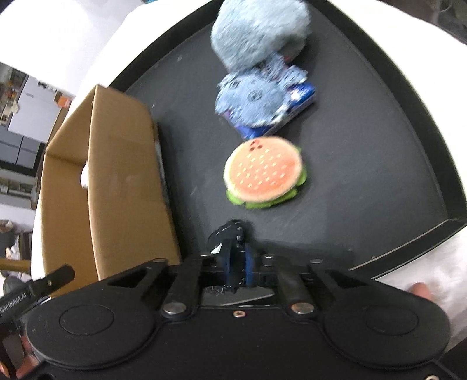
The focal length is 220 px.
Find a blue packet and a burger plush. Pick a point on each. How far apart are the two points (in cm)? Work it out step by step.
Blue packet: pixel (303, 96), depth ≈ 15.4 cm
Burger plush: pixel (264, 172), depth ≈ 14.9 cm
Difference in the image plane ≈ 7.0 cm
Depth difference = 15.4 − 14.9 = 0.5 cm
Distance = √(difference in the image plane² + depth difference²) = √(7.0² + 0.5²) = 7.0 cm
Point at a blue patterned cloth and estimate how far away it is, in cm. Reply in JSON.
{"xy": [251, 99], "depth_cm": 14.8}
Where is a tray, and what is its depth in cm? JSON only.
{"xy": [379, 146], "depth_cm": 14.3}
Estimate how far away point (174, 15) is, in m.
0.303
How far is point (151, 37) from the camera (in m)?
0.325
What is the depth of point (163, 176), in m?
0.218
